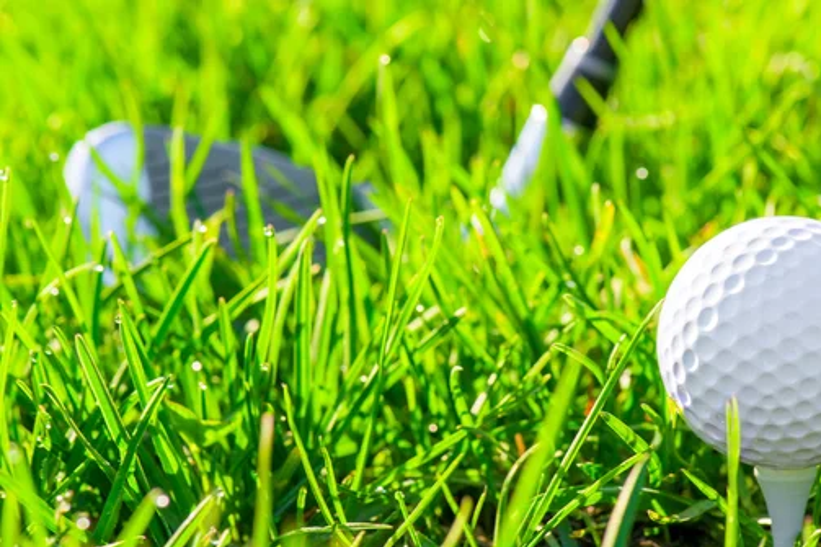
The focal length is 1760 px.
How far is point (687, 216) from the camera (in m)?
0.431
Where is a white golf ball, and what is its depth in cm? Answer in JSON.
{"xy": [784, 342], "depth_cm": 29.1}
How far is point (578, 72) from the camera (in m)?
0.476
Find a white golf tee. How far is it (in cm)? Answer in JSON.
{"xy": [785, 524], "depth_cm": 30.3}
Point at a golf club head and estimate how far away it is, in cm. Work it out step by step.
Position in the image: (201, 198)
Endpoints: (64, 172), (381, 214)
Apparent size = √((381 - 64)² + (214 - 172)²) = 320 px
True size ≈ 8.1 cm
Distance from the camera = focal length × true size / apparent size = 1760 × 8.1 / 320 = 44.5 cm
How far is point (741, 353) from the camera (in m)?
0.293
